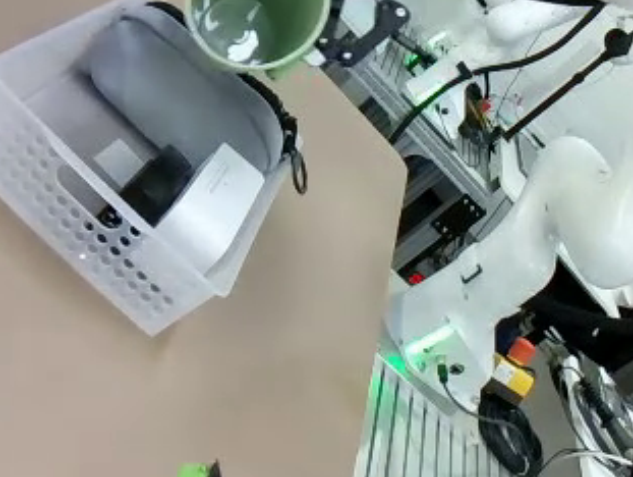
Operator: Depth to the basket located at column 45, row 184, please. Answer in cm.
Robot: About 45.2 cm from the camera.
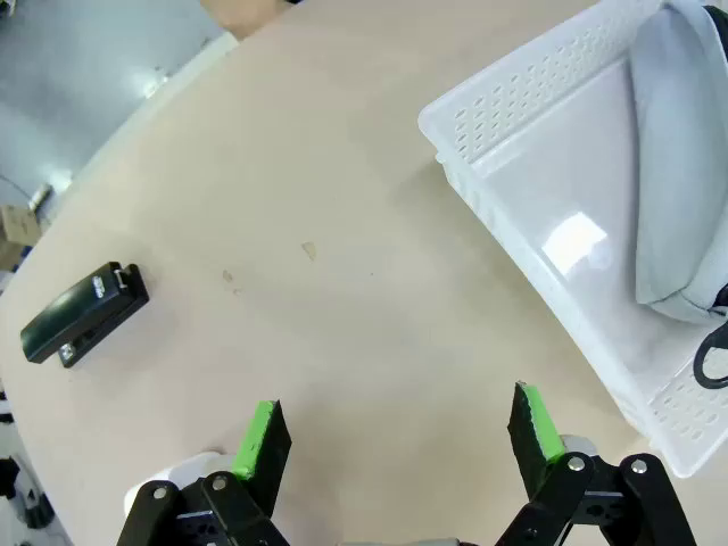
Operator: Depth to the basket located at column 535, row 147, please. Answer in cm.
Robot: About 23.9 cm from the camera.
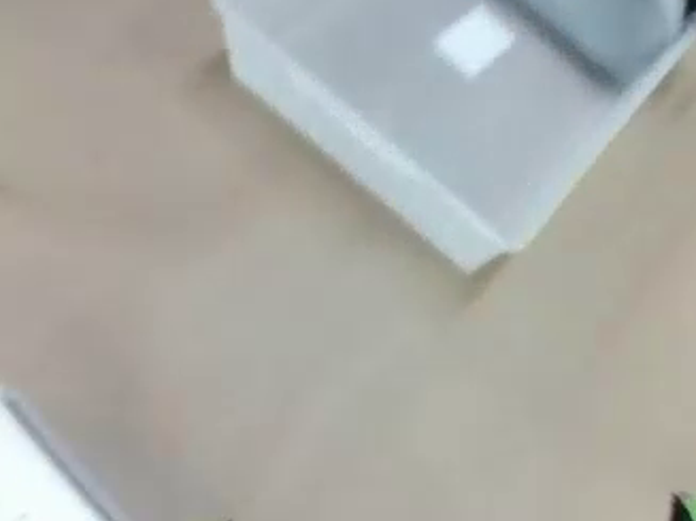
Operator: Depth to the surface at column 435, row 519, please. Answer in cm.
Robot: About 39.9 cm from the camera.
